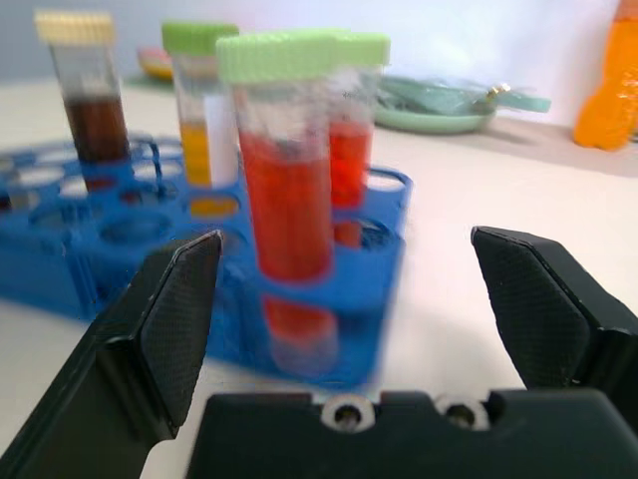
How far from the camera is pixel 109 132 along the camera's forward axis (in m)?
0.220

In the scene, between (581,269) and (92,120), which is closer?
(581,269)

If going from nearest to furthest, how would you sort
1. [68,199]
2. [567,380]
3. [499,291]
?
[567,380], [499,291], [68,199]

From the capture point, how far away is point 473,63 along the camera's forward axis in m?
0.583

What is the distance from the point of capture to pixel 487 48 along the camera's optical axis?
56.6cm

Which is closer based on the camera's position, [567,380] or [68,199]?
[567,380]

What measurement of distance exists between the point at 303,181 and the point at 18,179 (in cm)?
19.5

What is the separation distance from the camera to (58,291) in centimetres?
17.0

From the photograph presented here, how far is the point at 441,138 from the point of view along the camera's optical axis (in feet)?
1.583

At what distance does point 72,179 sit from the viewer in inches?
8.48

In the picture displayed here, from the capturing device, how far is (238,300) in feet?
0.466

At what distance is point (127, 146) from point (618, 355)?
247 mm

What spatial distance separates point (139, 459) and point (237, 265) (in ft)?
0.277

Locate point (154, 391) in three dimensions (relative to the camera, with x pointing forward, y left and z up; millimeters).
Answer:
(65, 27, -26)

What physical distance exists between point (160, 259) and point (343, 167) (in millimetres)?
121

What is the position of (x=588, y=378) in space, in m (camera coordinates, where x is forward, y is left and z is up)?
(0.064, -0.044, -0.023)

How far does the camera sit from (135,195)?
0.207 meters

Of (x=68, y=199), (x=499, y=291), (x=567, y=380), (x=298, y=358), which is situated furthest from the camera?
(x=68, y=199)

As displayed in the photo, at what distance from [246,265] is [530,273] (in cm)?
9.7

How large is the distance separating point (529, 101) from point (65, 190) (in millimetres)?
454

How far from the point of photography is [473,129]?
51.4cm

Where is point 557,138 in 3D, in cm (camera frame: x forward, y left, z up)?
(50.6, -31.1, 12.7)

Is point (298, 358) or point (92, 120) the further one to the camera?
point (92, 120)
